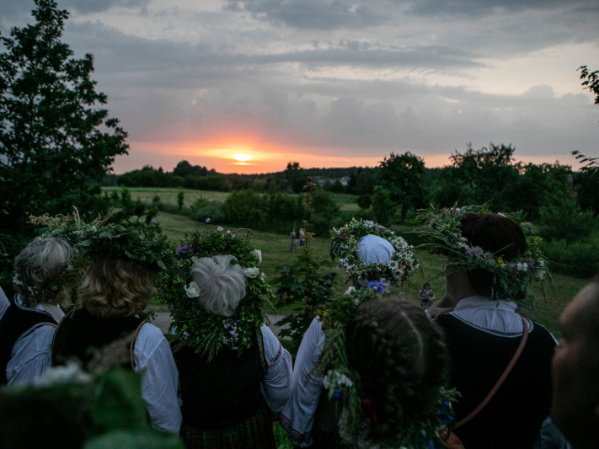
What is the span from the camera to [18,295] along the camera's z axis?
273 cm

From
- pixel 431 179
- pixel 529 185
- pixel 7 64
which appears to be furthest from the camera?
pixel 431 179

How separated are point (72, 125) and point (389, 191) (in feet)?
86.4

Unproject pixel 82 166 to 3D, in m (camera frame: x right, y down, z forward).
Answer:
(-4.77, -1.27, 7.46)

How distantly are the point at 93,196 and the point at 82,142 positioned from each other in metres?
1.21

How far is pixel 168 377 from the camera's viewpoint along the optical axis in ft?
7.24

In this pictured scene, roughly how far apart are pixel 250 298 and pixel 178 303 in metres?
0.55

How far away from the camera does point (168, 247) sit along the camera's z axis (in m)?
2.54

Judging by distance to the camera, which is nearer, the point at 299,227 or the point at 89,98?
the point at 89,98

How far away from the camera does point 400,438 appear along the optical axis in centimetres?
150

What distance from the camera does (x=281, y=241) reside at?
23.8 metres

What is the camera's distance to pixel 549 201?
919 inches

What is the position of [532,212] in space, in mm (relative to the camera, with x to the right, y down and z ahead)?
(15408, -781, 23468)

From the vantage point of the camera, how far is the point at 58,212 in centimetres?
682

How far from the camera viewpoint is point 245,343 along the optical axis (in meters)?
2.41

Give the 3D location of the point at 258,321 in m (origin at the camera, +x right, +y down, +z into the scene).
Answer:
(-0.30, 0.70, 2.51)

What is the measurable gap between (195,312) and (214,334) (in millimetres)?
228

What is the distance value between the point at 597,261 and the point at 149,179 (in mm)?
69681

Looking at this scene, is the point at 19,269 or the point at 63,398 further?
the point at 19,269

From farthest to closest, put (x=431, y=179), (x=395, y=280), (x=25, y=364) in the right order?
(x=431, y=179), (x=395, y=280), (x=25, y=364)

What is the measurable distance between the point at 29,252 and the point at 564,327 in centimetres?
344

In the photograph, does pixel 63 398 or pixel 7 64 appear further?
pixel 7 64

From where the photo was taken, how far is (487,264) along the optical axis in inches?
90.0
